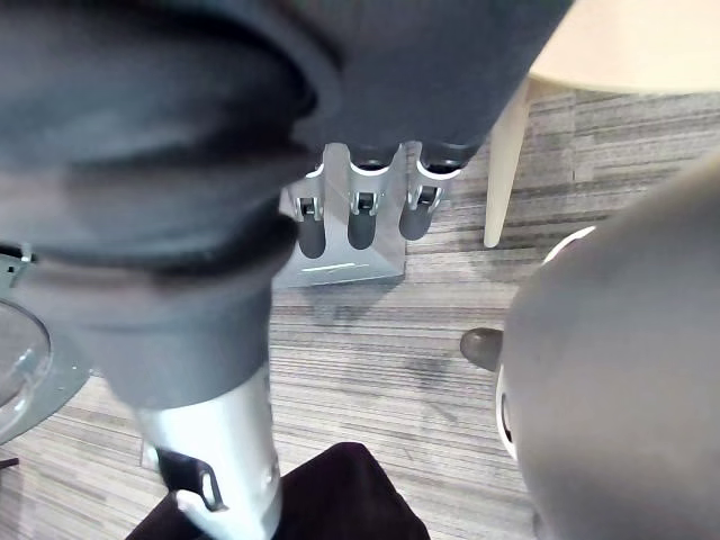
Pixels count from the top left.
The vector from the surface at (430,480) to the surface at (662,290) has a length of 24.3in.
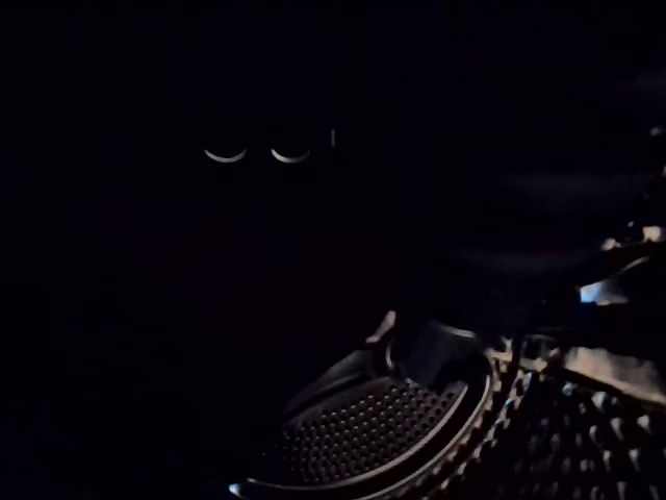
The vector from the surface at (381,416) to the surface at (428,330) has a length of 11.5in.
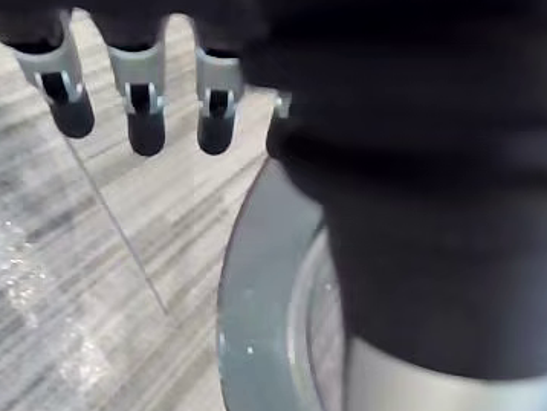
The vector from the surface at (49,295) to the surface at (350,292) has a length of 20.2in.
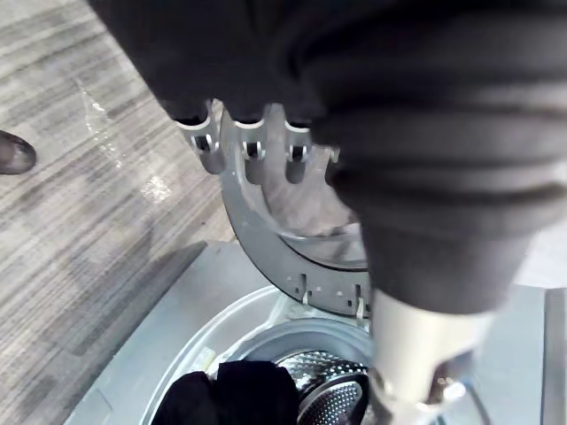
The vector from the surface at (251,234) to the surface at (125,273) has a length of 11.8in.
